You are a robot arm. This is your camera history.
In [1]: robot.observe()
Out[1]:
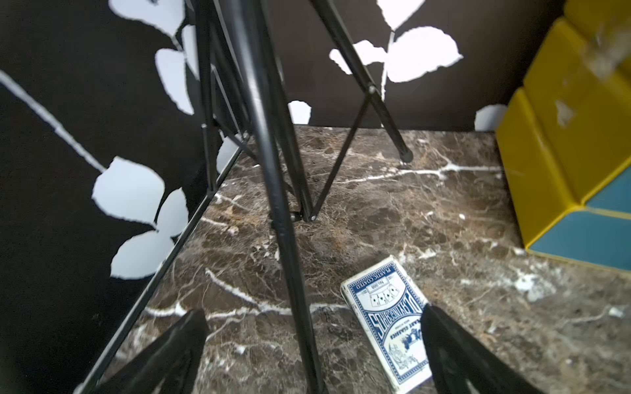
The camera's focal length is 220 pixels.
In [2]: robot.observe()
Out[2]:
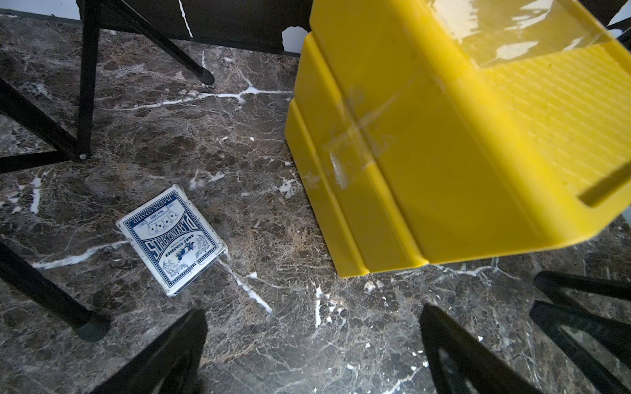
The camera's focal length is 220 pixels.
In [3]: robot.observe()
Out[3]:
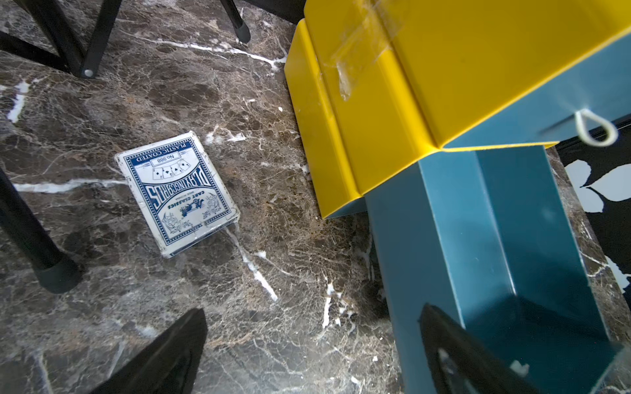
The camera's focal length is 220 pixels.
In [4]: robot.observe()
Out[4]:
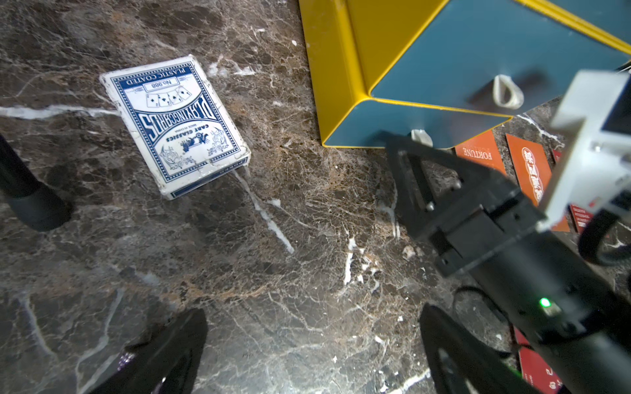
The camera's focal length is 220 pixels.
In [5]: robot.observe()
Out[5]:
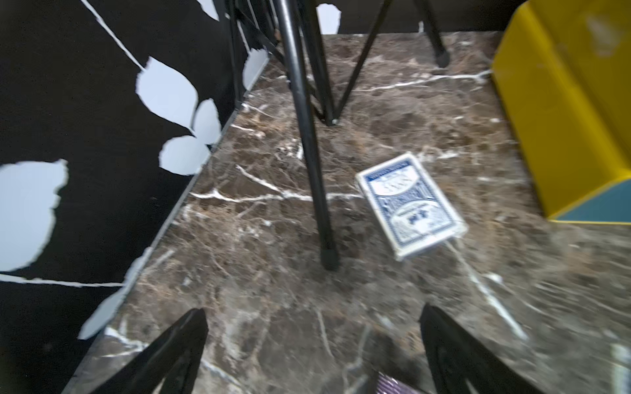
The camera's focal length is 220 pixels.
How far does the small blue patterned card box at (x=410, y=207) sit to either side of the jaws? 9.6 centimetres to the right
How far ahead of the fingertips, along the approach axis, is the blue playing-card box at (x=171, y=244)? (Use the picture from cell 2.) 11.8 centimetres
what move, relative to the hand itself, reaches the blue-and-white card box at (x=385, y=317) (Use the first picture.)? 6.9 centimetres to the right; 9.9 centimetres down; 6.8 centimetres forward
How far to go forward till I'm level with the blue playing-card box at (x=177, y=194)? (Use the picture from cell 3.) 10.7 centimetres
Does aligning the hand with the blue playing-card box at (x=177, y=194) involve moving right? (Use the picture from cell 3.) No
